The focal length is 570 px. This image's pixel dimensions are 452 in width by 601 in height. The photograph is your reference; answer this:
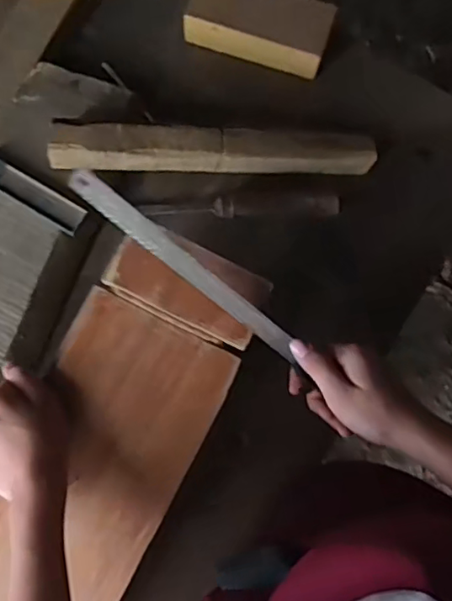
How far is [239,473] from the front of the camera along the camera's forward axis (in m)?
0.51

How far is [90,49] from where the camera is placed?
0.60 m

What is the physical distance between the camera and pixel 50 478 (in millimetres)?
400

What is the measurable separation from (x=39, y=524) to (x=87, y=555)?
0.07 meters

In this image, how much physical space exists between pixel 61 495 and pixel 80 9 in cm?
49.4

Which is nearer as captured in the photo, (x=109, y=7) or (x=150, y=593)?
(x=150, y=593)

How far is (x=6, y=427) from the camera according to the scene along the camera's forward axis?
411mm

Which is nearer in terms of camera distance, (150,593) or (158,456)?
(158,456)

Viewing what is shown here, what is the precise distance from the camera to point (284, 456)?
509mm

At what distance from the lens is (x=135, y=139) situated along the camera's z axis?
51.8cm

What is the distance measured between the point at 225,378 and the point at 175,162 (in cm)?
21.8

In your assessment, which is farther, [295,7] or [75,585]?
[295,7]

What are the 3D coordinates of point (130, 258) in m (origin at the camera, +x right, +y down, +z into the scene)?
(-0.077, -0.034, 0.457)

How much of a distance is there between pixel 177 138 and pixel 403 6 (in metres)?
1.31

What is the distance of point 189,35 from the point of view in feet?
1.95

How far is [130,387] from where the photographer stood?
1.454 feet

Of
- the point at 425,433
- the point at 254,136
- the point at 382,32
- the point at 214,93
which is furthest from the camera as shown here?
the point at 382,32

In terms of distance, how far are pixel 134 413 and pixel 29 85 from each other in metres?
0.35

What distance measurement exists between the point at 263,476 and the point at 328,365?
0.14 meters

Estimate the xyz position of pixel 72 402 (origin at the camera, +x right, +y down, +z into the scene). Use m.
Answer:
(-0.120, 0.080, 0.446)

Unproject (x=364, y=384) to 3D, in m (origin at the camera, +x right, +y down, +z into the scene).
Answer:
(0.100, 0.061, 0.426)

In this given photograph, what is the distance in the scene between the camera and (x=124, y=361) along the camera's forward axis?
0.44 m

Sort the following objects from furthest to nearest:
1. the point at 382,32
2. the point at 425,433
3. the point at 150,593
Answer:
1. the point at 382,32
2. the point at 150,593
3. the point at 425,433
